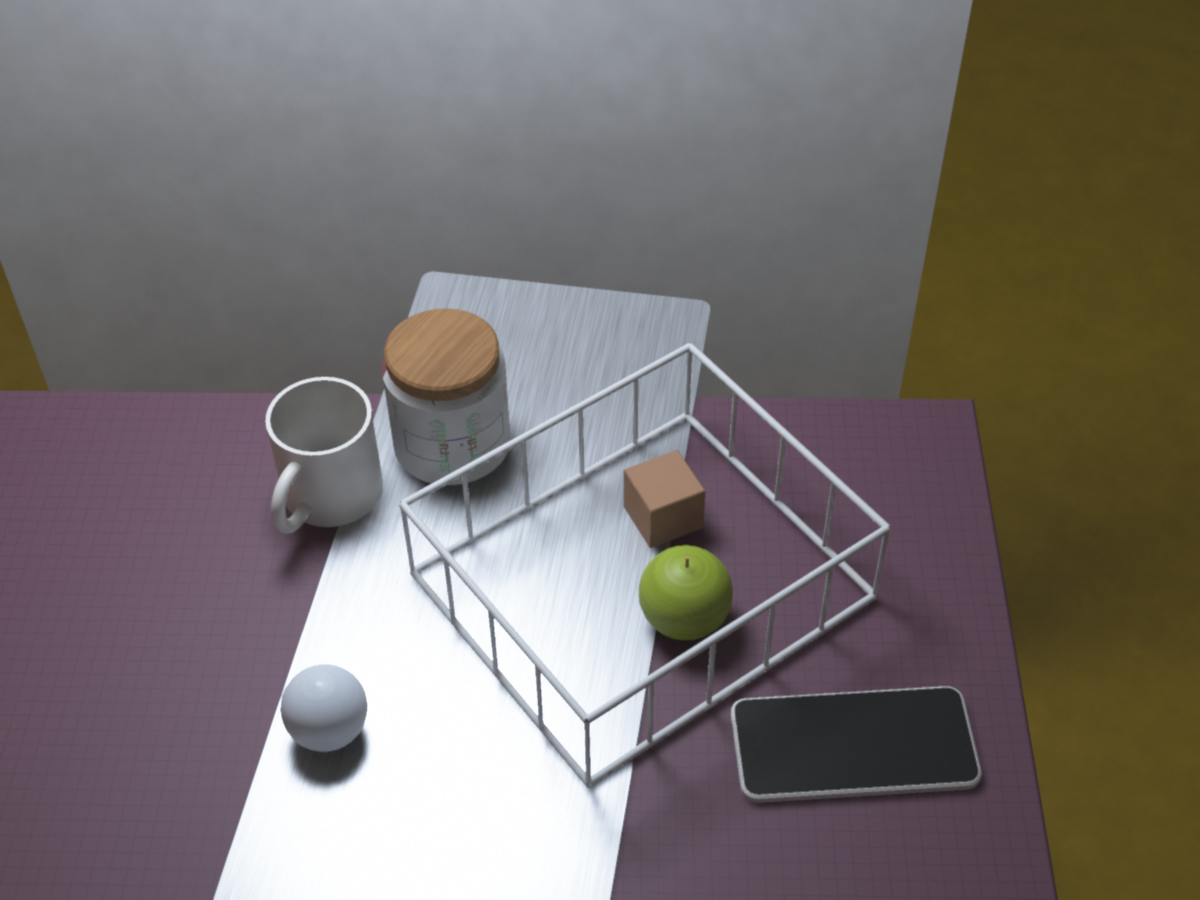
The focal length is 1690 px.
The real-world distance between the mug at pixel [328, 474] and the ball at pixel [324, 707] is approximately 18.9 cm.
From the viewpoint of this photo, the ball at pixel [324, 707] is 108.0 cm away.
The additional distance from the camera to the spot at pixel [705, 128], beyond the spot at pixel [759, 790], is 41.2 cm.
